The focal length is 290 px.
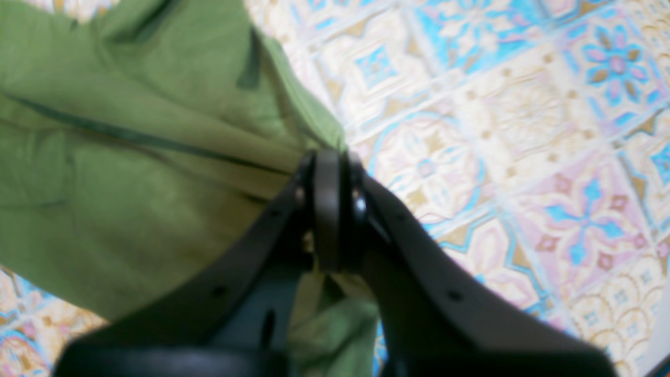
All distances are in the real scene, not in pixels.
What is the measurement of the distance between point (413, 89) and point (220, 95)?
0.14 meters

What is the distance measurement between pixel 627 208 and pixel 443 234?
144 millimetres

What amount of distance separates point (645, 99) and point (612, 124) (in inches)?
1.46

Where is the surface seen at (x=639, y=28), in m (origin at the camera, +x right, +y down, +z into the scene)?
(0.252, -0.133, 0.231)

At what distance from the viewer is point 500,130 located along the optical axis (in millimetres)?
222

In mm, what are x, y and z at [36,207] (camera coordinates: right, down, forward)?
(-195, 12, 184)

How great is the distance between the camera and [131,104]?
0.19 metres

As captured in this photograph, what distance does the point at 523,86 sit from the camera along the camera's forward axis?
0.23 meters

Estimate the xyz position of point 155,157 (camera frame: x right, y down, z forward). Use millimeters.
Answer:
(-120, -21, 190)

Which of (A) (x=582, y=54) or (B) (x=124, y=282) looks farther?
(A) (x=582, y=54)

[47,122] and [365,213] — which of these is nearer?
[365,213]

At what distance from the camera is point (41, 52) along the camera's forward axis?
19.7 centimetres

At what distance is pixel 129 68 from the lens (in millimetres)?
199

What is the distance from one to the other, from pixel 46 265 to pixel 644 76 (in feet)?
1.51

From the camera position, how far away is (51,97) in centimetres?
18.8

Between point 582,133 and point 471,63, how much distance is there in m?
0.10

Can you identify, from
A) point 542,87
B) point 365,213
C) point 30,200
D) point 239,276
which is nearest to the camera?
point 239,276

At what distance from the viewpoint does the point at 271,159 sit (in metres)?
0.19

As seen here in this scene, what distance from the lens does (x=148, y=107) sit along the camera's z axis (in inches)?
7.52

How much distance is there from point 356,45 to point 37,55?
228 millimetres

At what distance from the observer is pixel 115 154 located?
0.19 metres

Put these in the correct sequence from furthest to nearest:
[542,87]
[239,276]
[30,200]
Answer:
[542,87] → [30,200] → [239,276]
